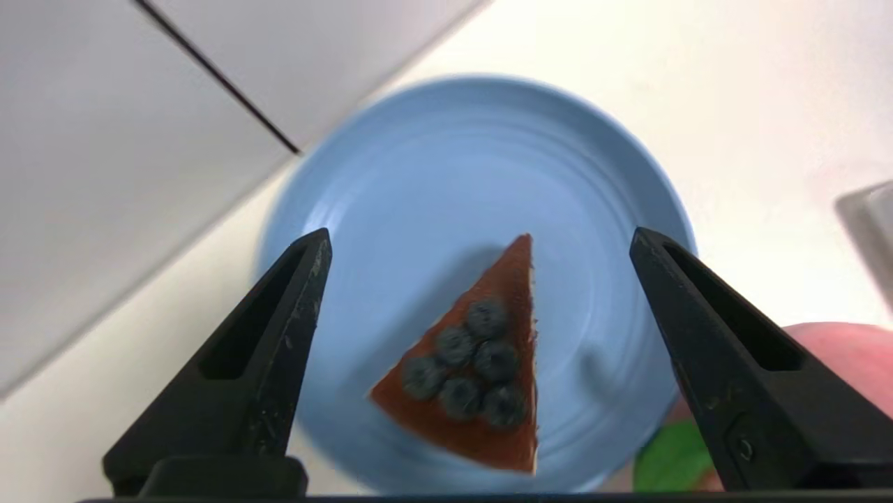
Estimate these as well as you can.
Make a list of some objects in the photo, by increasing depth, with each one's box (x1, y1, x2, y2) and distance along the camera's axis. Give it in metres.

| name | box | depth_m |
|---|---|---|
| green object | [633, 421, 714, 492] | 0.164 |
| blueberry pie slice | [370, 234, 538, 474] | 0.176 |
| gray metal object | [836, 180, 893, 308] | 0.210 |
| blue plate | [259, 78, 694, 494] | 0.250 |

